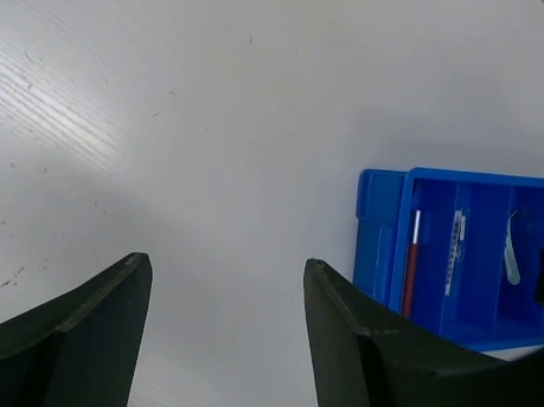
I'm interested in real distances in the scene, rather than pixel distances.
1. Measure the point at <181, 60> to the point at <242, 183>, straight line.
13.3 centimetres
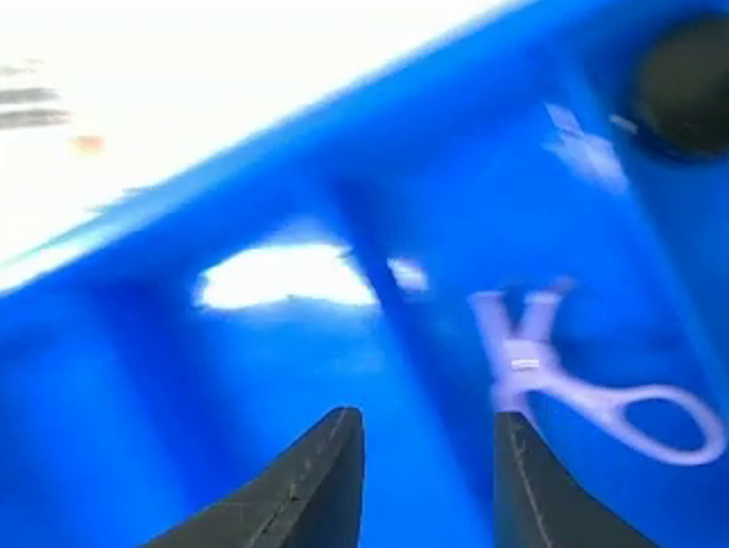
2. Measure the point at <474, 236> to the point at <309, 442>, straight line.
19.8 centimetres
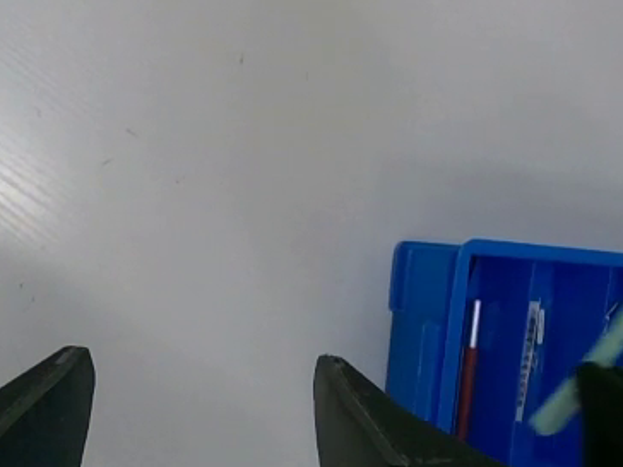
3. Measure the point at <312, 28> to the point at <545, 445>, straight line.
40.3 centimetres
